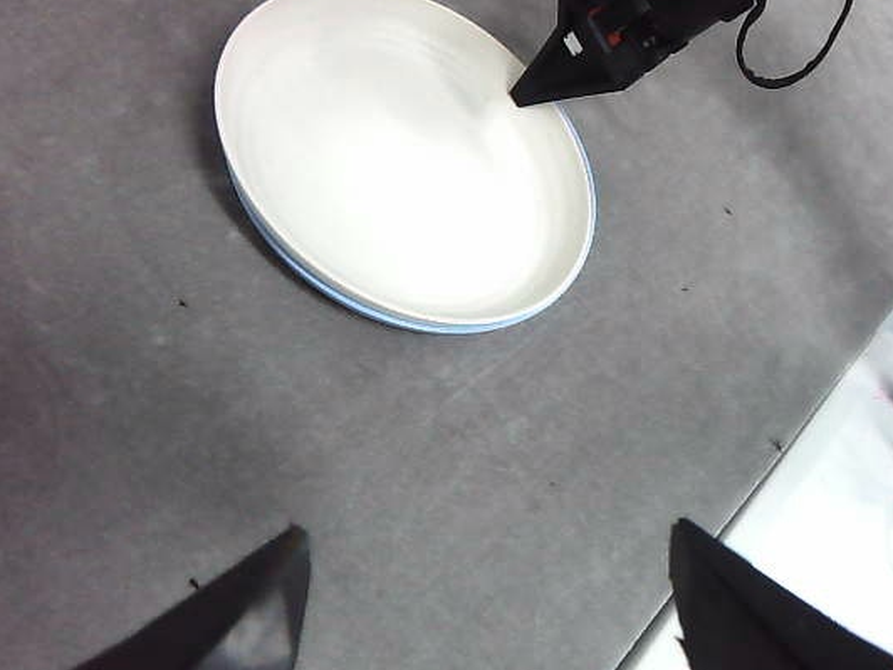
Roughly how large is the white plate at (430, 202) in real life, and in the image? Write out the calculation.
Actual size ≈ 20.6 cm
Edge pixels: (253, 12), (546, 305)
Size in pixels = √((546 − 253)² + (305 − 12)²) = 414 px
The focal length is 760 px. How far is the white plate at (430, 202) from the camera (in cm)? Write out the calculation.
Depth = focal length × actual size / size in pixels = 760 × 20.6 / 414 = 37.8 cm
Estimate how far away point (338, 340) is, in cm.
36.6
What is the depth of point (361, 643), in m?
0.318
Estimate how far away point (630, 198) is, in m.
0.481
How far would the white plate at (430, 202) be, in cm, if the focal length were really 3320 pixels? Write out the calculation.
Depth = focal length × actual size / size in pixels = 3320 × 20.6 / 414 = 165.2 cm
